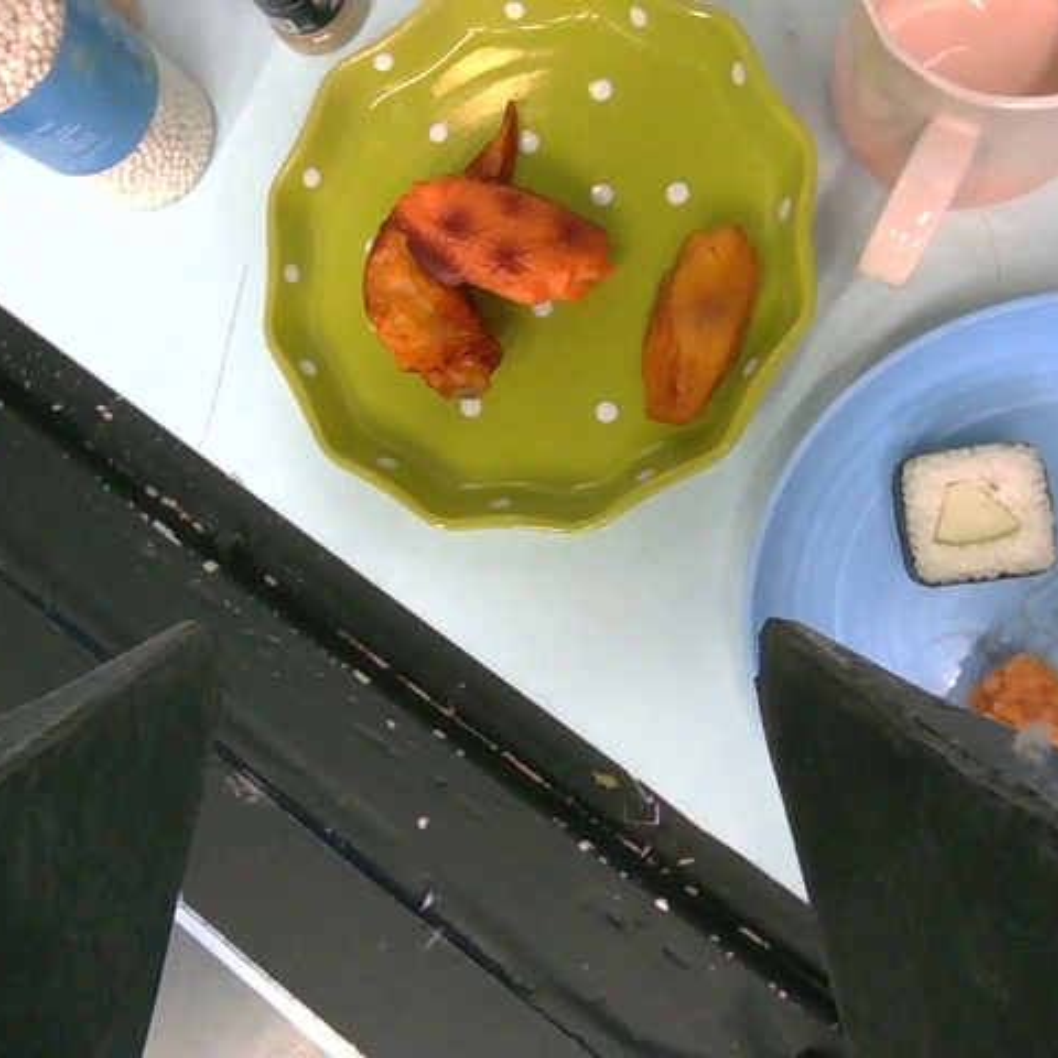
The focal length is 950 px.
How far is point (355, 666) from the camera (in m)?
0.363
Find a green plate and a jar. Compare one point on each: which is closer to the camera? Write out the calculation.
Green plate: pixel (660, 126), depth ≈ 32.5 cm
Jar: pixel (38, 67), depth ≈ 29.2 cm
Compare the depths: 29.2 < 32.5
Closer to the camera: jar
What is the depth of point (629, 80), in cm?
32.7
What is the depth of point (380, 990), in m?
0.351
